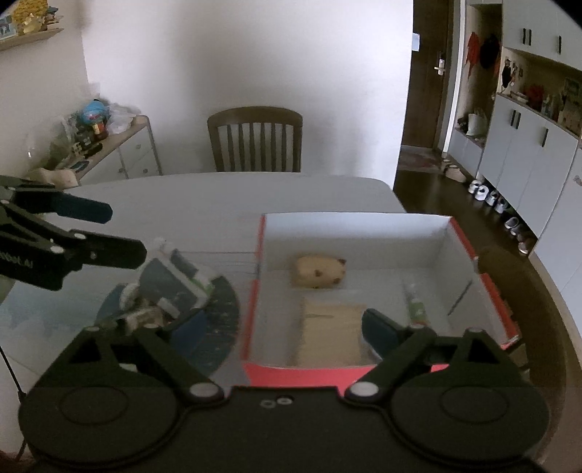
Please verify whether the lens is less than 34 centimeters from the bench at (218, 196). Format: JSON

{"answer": false}

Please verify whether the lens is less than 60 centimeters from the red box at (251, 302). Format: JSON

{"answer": true}

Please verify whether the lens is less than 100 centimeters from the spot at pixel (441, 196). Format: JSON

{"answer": false}

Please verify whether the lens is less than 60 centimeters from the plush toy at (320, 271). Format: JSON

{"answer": true}

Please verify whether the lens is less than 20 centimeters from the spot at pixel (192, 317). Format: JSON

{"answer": true}

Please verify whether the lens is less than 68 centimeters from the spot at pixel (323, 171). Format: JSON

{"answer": false}

